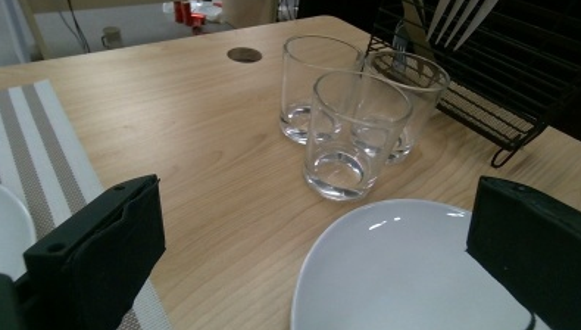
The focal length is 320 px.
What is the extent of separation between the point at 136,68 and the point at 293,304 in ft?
1.134

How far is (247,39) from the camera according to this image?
19.31 inches

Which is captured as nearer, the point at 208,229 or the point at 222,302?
the point at 222,302

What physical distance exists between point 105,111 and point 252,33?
0.904 feet

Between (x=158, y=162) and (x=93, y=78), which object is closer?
(x=158, y=162)

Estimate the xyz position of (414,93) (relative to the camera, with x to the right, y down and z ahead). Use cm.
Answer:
(9.8, -5.6, 25.4)

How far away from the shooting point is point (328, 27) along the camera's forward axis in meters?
0.567

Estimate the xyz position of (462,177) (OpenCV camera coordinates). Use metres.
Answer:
(0.169, 0.012, 0.314)

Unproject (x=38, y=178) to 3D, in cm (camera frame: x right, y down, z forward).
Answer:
(-19.8, 1.1, 24.7)

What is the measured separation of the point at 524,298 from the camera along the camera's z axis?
0.074m

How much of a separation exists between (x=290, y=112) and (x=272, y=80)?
0.118m

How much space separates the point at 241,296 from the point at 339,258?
67mm

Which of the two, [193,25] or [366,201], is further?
[193,25]

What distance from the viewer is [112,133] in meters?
0.297

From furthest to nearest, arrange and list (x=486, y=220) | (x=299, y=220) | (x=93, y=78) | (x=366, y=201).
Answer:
(x=93, y=78), (x=366, y=201), (x=299, y=220), (x=486, y=220)

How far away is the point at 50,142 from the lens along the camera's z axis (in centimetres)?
27.7

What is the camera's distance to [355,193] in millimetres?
265

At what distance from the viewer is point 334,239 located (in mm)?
214

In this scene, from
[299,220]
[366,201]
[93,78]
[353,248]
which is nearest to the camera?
[353,248]

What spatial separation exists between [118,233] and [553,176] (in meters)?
0.411

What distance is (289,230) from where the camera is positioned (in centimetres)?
24.2

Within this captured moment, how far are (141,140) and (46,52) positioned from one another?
1439 mm

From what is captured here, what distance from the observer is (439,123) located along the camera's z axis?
38.2 cm
